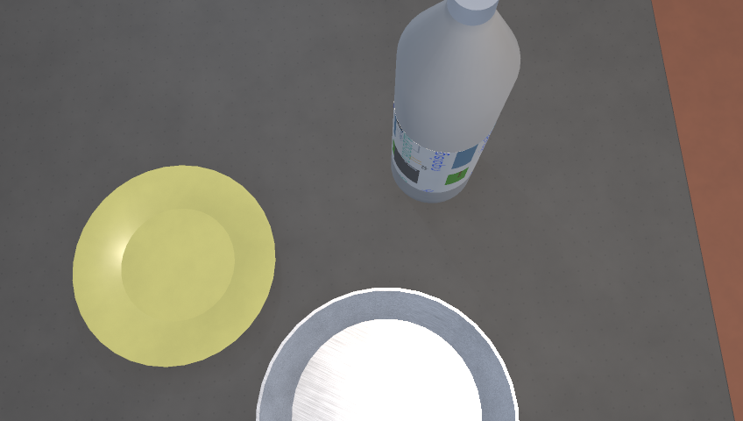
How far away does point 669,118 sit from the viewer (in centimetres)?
64.9

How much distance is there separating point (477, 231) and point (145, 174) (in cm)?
36.0

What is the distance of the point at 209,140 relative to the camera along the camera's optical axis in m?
0.65

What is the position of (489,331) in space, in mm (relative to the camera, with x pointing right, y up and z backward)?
(120, -123, -593)

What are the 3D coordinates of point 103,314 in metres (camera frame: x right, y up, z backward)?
(-0.271, -0.105, -0.591)

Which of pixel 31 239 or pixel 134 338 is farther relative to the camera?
pixel 31 239

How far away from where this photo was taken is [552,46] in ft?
2.21

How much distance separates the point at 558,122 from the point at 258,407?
17.06 inches

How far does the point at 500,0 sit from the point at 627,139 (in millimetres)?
219

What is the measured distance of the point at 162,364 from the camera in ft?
1.88

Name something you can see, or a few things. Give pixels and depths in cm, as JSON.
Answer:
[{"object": "bottle", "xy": [449, 95], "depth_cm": 39.3}]

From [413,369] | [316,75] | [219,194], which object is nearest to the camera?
[413,369]

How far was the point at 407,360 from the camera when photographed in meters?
0.58

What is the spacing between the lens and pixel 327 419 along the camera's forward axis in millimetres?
570

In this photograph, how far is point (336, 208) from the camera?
0.63 metres

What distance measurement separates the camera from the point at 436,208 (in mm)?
627

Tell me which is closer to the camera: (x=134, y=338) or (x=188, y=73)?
(x=134, y=338)

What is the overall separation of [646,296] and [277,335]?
38.1 centimetres
